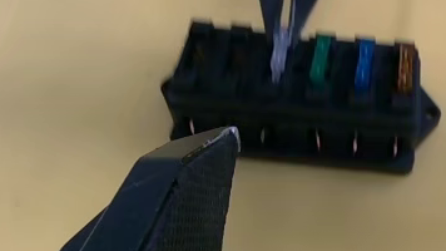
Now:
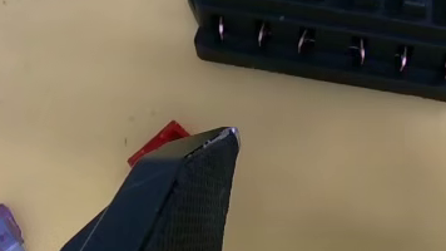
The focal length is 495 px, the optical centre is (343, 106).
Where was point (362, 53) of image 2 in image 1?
[318, 140]
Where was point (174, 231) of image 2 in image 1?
on the gripper
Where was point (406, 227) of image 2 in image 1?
out of view
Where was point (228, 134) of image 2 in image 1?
on the gripper
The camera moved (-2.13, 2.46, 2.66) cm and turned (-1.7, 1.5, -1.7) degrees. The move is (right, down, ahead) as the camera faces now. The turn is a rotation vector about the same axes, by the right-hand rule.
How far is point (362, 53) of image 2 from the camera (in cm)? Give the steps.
Same point in image 1: (318, 140)
Lens distortion: small
With the camera's turn undone = (318, 140) rotated by (1.7, -1.5, 1.7) degrees = (304, 124)
Disparity in y = 124 - 53 = 71 px
Pixels from centre = 124 - 106 = 18 px
Depth = (focal length * move down - pixels from centre * move ahead) / disparity = (495 * 2.46 - 18 * 2.66) / 71 = (1217.7 - 47.88) / 71 = 1169.82 / 71 = 16.5 cm
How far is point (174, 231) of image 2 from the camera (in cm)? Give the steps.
Same point in image 1: it moves with the camera, so can't triangulate
Estimated depth ~ 6.9 cm
